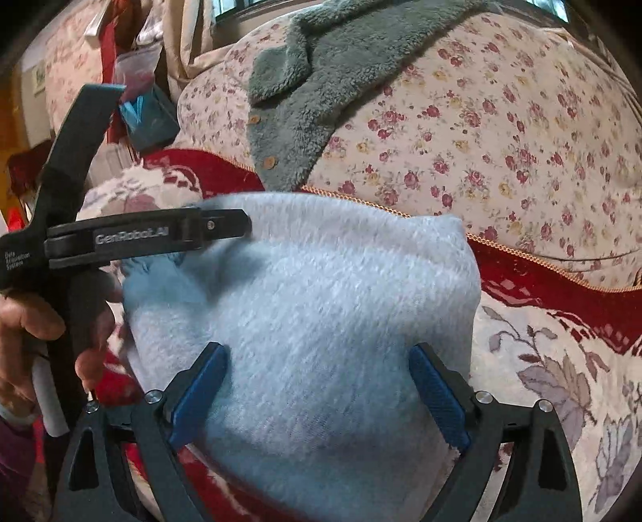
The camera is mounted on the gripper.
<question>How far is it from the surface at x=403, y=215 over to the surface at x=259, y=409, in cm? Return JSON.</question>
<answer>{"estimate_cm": 37.1}</answer>
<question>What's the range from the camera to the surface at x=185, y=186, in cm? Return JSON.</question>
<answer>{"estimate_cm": 44.4}</answer>
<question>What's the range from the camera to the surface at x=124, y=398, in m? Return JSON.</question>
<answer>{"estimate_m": 0.174}</answer>
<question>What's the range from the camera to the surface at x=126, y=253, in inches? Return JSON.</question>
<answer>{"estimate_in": 3.3}</answer>
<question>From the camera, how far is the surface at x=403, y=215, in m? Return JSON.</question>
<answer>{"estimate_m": 0.384}</answer>
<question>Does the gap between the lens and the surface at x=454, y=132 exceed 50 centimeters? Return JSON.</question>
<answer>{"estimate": false}</answer>
